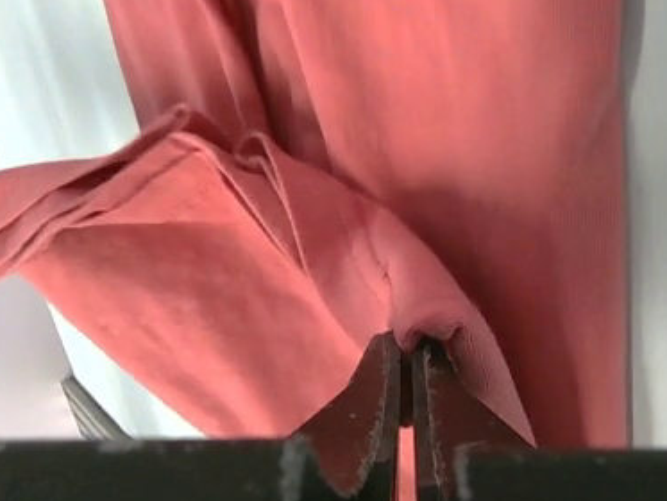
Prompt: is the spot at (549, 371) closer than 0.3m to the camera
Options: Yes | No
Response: Yes

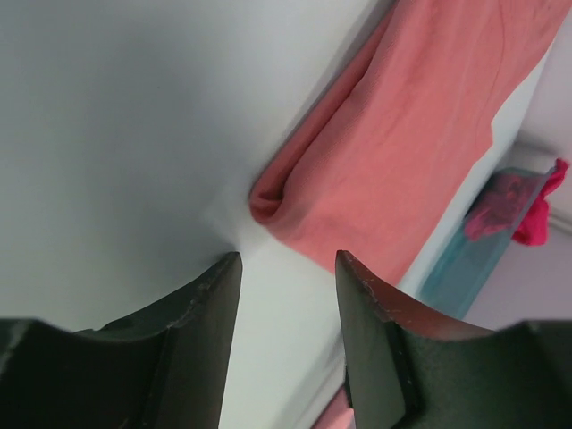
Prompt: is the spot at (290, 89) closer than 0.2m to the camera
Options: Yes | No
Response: Yes

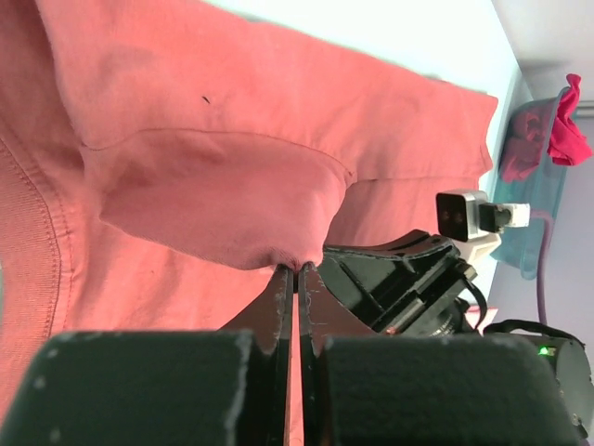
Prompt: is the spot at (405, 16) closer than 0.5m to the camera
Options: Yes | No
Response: Yes

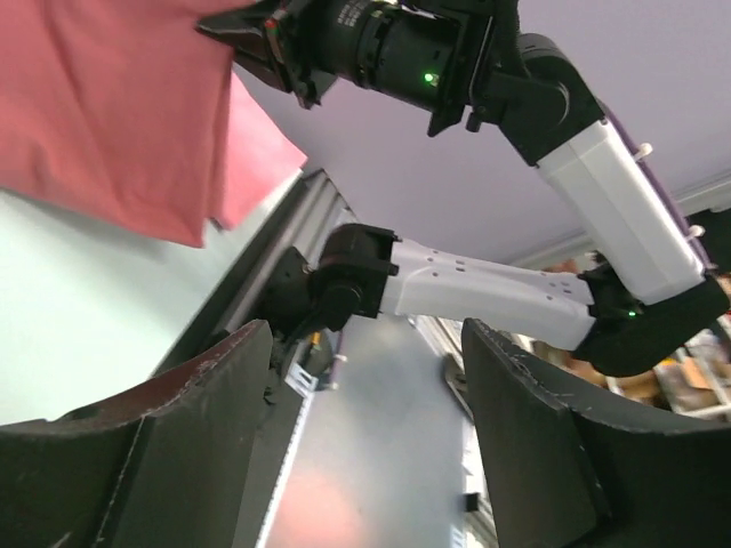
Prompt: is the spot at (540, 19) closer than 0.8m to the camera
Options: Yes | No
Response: Yes

